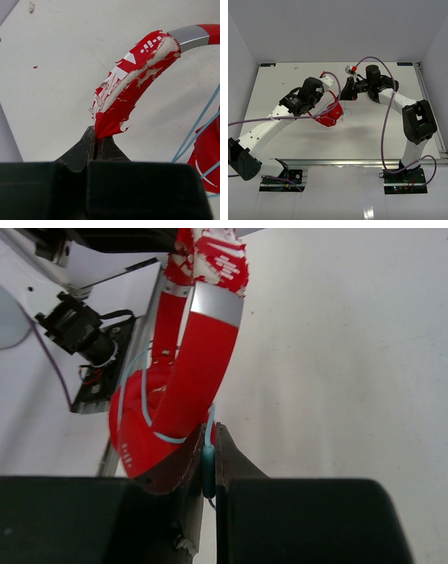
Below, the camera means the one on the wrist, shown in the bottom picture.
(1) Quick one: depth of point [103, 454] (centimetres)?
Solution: 43.8 centimetres from the camera.
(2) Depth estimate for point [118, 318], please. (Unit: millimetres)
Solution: About 617 millimetres.
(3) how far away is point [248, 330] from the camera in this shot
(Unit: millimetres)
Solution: That's 454 millimetres.
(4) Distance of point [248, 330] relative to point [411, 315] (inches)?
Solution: ~9.0 inches
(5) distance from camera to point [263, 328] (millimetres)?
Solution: About 443 millimetres from the camera.
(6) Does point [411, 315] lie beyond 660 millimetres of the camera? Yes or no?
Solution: No.
